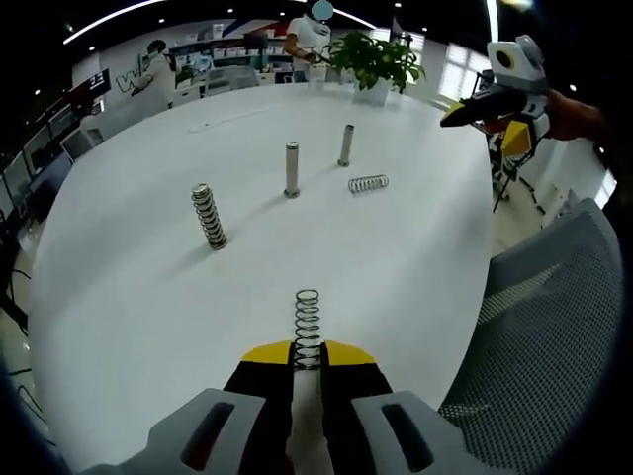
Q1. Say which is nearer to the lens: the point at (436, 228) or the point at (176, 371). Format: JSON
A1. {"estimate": "point at (176, 371)"}

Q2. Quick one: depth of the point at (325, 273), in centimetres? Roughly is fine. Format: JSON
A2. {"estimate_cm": 16}

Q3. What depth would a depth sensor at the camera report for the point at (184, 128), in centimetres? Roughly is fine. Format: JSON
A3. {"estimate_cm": 40}

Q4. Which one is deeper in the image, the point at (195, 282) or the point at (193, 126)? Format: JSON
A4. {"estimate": "point at (193, 126)"}

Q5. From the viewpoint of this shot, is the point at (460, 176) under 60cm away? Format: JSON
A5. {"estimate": true}

